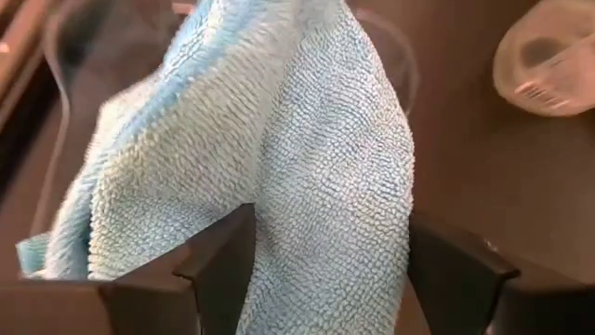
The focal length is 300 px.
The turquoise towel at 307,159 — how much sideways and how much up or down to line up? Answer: 0.8 cm to the left and 2.2 cm up, roughly.
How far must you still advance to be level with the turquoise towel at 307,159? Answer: The turquoise towel at 307,159: 0.7 cm.
